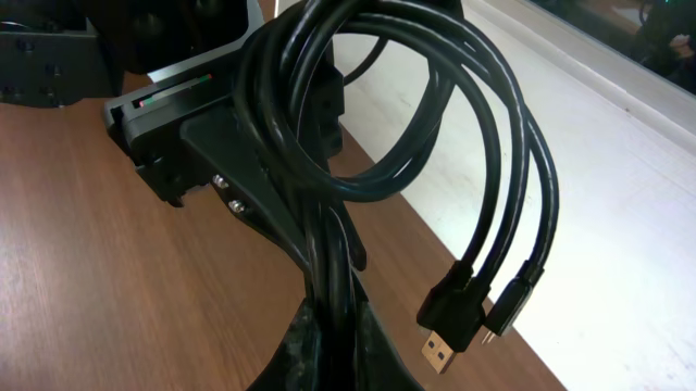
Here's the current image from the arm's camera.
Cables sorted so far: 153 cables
Compute the depth of the smaller plug at (502, 318) in camera coordinates. Tell me briefly.
Maybe 13.2 centimeters.
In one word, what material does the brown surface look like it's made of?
Wood
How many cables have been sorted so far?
153 cables
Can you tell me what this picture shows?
A black robotic gripper holds a coiled black cable with its connectors hanging down, in front of a brown wood-look surface and a white wall or panel.
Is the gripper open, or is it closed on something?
Closed on something
